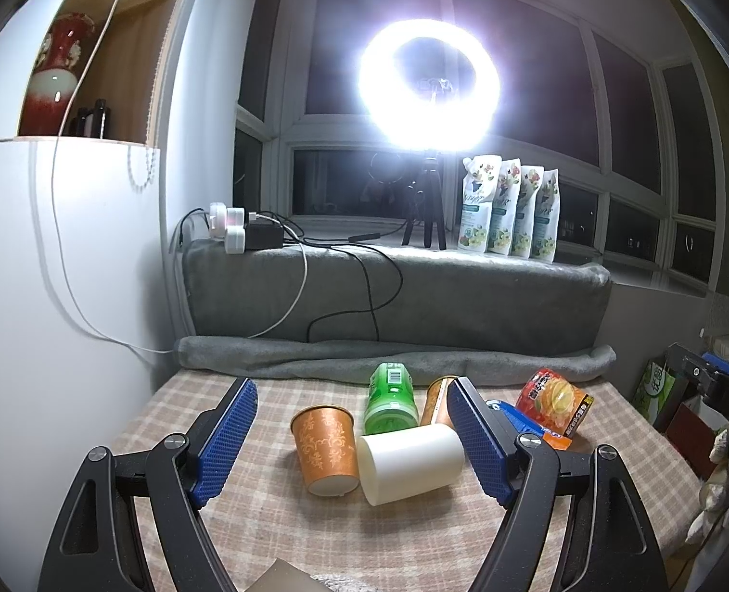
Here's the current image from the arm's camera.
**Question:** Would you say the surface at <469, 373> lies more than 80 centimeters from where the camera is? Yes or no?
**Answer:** No

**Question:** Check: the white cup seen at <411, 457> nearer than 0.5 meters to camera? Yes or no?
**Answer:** Yes

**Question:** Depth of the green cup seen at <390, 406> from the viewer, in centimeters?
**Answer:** 31.7 centimeters

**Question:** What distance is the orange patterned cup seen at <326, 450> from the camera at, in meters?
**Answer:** 0.254 meters

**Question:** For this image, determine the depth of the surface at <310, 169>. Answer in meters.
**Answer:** 1.159 meters

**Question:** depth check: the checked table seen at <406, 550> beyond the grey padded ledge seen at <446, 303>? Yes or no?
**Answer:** No

